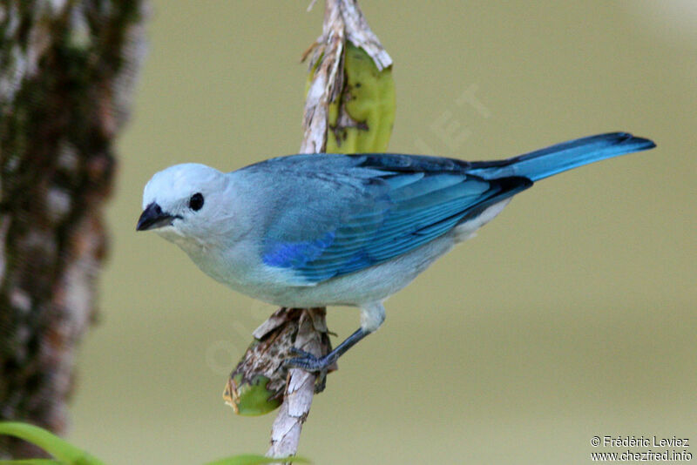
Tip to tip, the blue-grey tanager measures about 0.15 m.
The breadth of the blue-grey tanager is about 0.05 m.
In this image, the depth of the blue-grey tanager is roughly 0.33 m.
